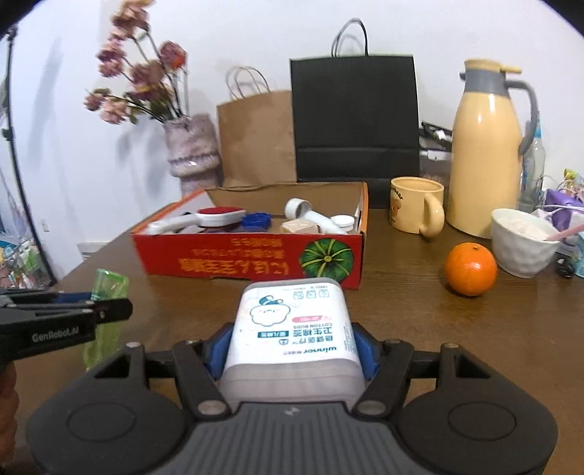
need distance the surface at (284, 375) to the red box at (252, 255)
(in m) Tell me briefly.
roughly 0.238 metres
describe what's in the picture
A gripper holds a white-lidded container with a printed label over a dark wooden table, with a red box of assorted items, a yellow mug, a tall yellow jug, an orange, a white bowl and a vase of flowers behind it.
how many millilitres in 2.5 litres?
2.5 litres is 2500 millilitres.
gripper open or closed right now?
It's partly open, with its jaws around a labelled container.
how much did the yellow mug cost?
Can't tell from a photo.
